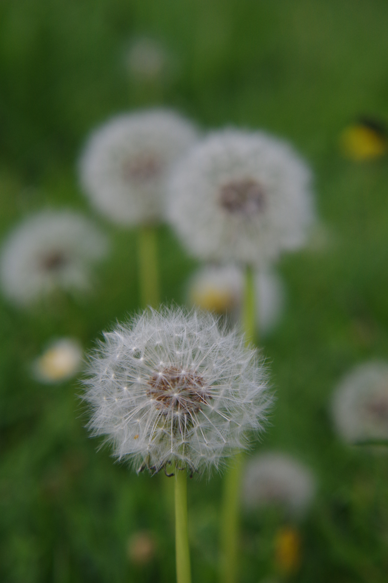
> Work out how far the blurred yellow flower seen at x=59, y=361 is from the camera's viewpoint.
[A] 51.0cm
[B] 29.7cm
B
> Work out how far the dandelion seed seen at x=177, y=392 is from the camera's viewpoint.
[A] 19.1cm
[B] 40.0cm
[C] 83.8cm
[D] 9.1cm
A
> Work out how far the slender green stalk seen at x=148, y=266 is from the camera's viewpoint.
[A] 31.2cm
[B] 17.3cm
A
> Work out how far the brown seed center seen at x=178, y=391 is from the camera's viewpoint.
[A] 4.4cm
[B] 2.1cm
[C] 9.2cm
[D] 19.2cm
D
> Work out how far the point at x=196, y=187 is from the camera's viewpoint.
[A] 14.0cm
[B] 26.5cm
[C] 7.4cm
B
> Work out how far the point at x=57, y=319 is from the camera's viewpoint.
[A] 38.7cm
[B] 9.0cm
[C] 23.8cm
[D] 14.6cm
A
